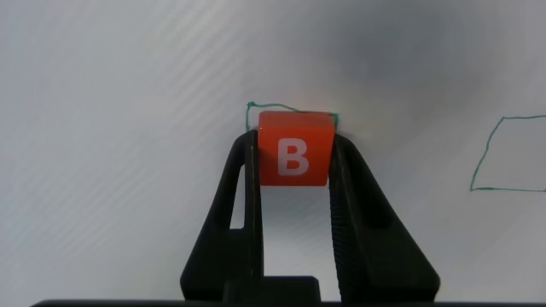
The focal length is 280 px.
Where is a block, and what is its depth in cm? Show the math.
Location: (296, 132)
Opposite edges: (258, 148), (331, 148)
Size in pixels = 331 - 258 = 73 px
Real size ≈ 2.9 cm
Distance = focal length * real size / size in pixels = 280 * 2.9 / 73 = 11.1 cm
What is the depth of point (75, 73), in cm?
11.6
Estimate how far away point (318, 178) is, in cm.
11.6
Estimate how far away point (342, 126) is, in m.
0.12
